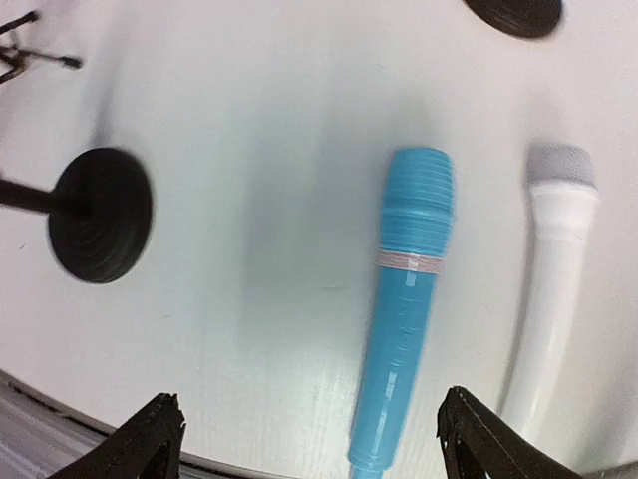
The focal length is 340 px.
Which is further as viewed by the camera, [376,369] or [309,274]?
[309,274]

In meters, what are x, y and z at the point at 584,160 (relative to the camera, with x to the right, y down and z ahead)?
(0.174, -0.051, 0.166)

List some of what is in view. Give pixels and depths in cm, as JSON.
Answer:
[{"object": "blue microphone", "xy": [404, 299], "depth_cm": 18.3}, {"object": "white microphone", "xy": [553, 269], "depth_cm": 17.8}]

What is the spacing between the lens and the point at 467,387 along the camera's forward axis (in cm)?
20.7

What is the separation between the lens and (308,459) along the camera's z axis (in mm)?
214

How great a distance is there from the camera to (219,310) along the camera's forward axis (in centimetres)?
22.6

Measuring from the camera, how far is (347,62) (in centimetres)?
22.7

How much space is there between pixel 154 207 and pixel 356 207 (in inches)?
5.76

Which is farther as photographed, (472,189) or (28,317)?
(28,317)

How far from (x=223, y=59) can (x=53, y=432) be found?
37.3 cm

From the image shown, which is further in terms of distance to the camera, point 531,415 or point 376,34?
point 376,34

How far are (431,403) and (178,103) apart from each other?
0.945 feet

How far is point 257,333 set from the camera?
8.76 inches

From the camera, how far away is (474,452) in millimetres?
72

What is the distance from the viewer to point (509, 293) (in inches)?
8.16

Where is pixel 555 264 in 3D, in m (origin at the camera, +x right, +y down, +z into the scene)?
(0.153, 0.016, 0.177)

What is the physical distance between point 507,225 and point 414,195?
0.088 m

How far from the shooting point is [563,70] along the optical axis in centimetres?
21.0
